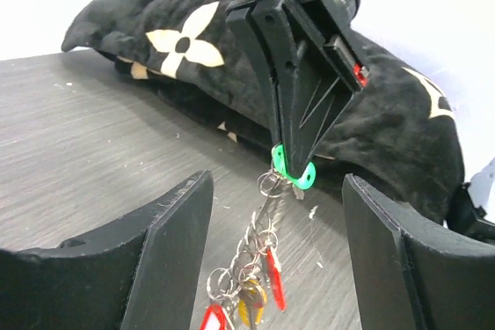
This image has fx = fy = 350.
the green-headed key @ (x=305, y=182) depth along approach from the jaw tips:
6.4 cm.
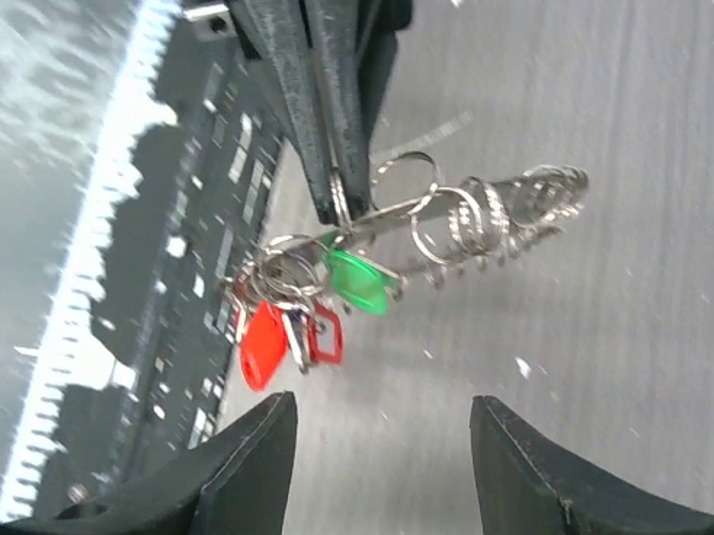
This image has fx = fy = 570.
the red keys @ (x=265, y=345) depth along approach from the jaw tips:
4.8 cm.
